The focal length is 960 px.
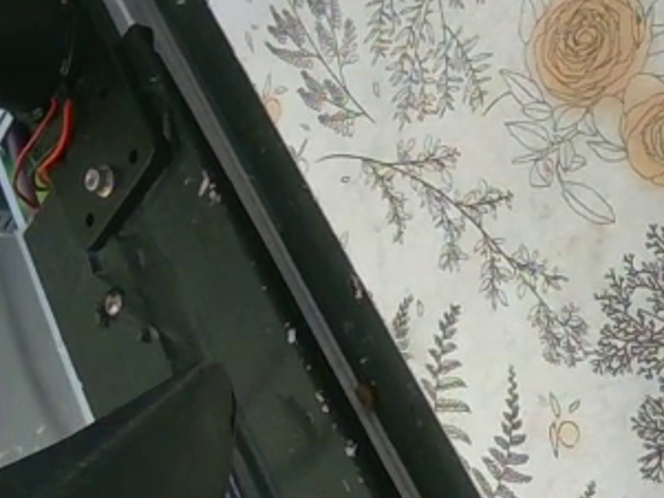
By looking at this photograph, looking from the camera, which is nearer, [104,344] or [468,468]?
[468,468]

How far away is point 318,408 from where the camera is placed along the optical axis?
345 millimetres

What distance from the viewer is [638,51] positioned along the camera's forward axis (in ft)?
0.872

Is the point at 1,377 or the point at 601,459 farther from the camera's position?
the point at 1,377

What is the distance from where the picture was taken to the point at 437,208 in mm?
314

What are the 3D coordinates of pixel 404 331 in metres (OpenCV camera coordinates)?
(0.025, 0.028, 0.320)

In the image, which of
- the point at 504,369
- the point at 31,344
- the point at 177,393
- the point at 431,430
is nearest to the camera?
the point at 177,393

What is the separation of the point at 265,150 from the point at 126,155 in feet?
0.252

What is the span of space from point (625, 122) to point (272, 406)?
171 millimetres

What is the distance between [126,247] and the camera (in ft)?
1.419

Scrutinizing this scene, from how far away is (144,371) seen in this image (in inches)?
16.21

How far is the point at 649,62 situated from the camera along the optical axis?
26.3cm

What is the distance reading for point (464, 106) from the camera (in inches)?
12.18

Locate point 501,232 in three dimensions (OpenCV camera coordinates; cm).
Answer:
(5.4, -0.5, 29.5)

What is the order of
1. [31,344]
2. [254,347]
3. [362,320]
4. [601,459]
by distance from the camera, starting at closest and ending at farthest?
[601,459]
[362,320]
[254,347]
[31,344]

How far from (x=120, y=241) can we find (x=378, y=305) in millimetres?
154

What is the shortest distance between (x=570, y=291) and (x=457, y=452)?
0.215 ft

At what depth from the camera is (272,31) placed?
14.92 inches

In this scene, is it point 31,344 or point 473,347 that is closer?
point 473,347

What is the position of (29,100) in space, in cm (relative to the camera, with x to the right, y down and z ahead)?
(-13.6, -6.8, 46.0)

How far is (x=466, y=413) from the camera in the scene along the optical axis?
0.299m

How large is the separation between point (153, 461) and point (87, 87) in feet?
1.190

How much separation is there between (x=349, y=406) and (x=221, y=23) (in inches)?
6.61
